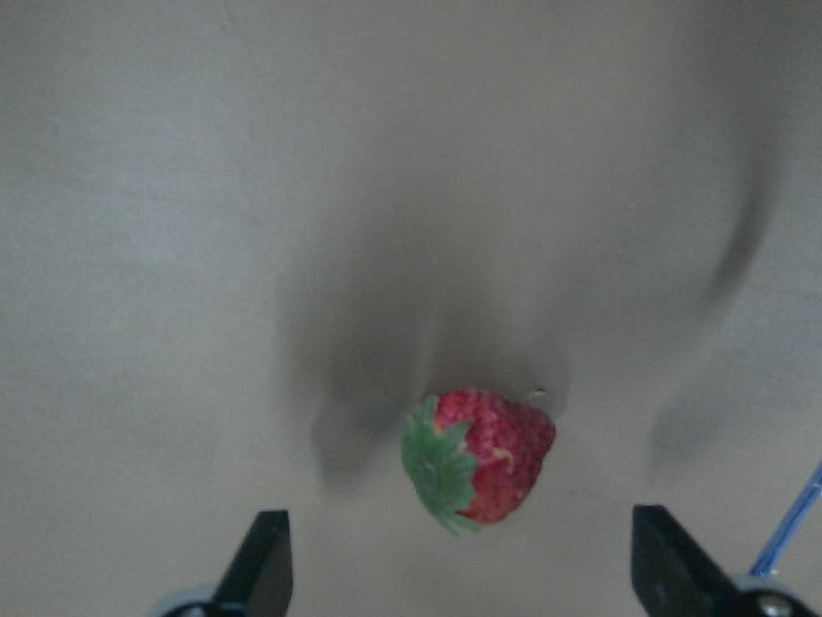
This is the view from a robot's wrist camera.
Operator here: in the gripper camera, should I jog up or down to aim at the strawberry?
Up, in the image.
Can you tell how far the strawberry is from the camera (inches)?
5.0 inches or so.
